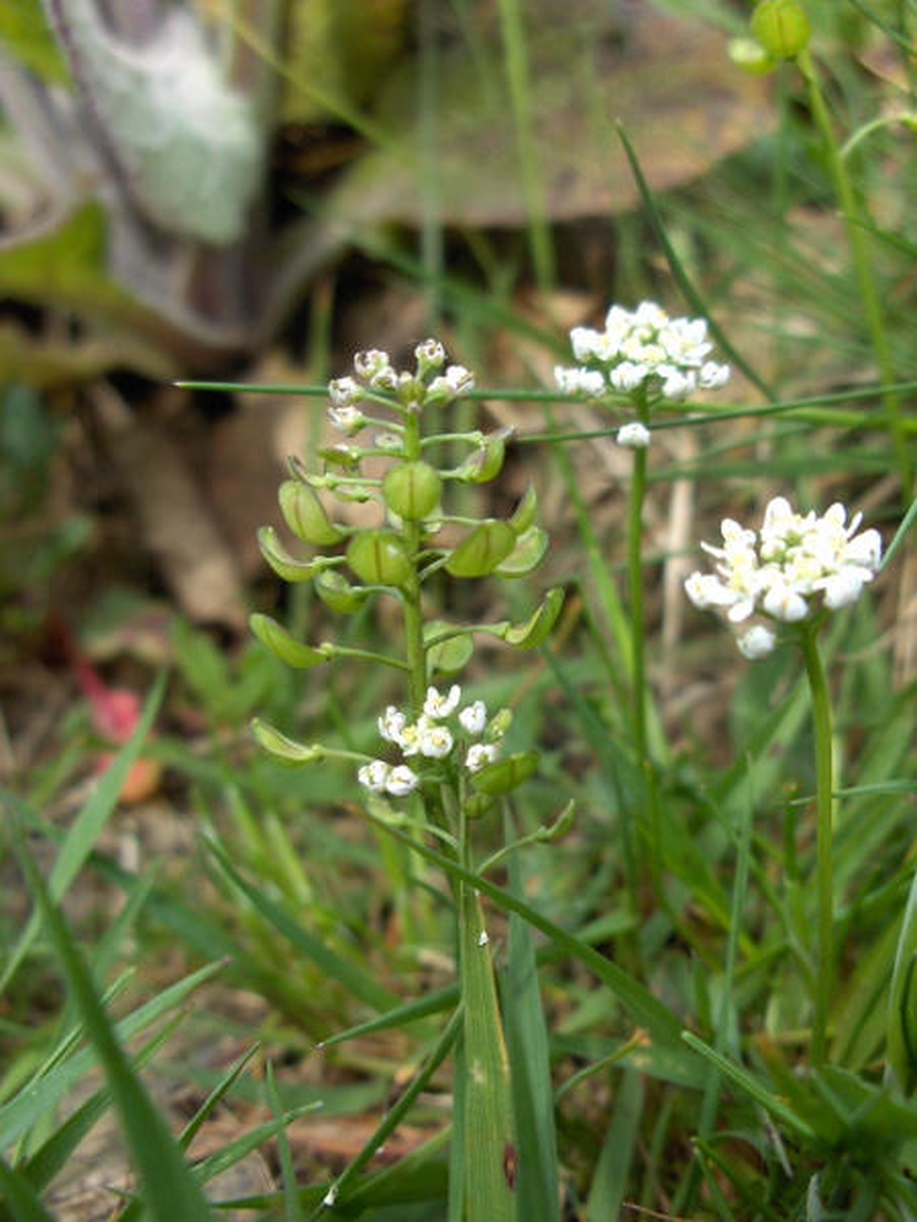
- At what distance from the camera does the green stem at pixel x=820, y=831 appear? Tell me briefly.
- Looks like 12.2 cm.
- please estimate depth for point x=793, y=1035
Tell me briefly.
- Looks like 14.4 cm.
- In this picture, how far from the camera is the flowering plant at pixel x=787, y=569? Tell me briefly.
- About 11.6 cm from the camera.
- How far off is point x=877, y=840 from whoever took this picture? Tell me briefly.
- It's 15.1 cm away.
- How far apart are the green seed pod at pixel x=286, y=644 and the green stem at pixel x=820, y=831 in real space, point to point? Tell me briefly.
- Approximately 4.1 cm.
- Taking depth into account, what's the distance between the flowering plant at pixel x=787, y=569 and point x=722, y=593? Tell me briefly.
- About 0.5 cm, straight-line.
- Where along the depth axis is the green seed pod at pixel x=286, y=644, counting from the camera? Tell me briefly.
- Estimated at 12.4 cm.
